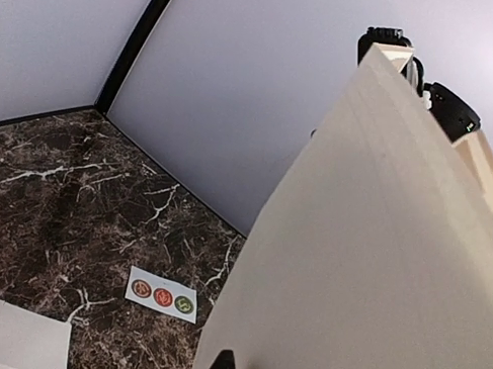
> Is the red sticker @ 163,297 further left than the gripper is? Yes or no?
yes
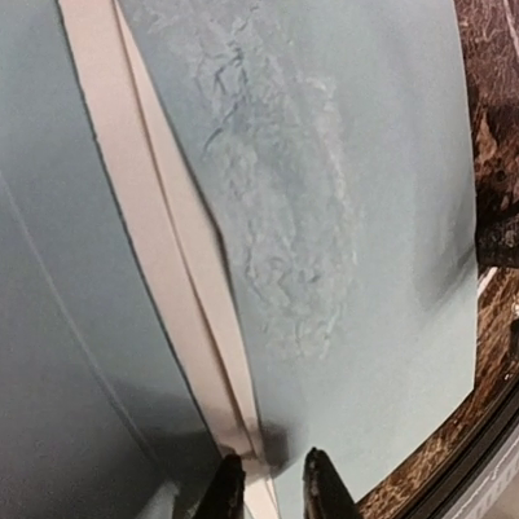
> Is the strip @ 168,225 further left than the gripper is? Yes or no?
yes
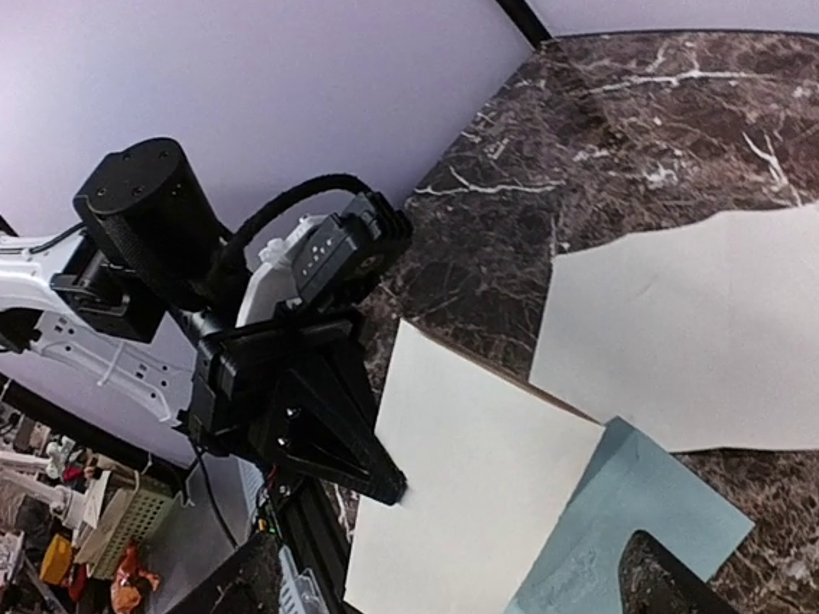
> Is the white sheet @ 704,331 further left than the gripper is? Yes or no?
no
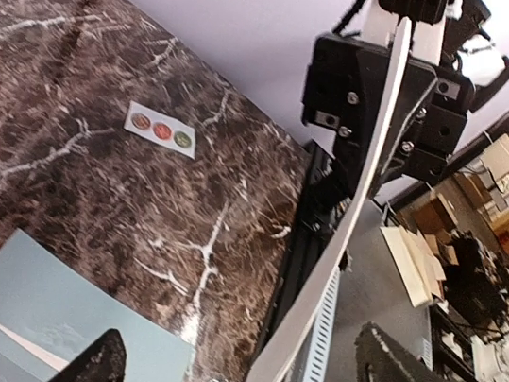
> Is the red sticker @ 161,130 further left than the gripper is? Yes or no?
yes
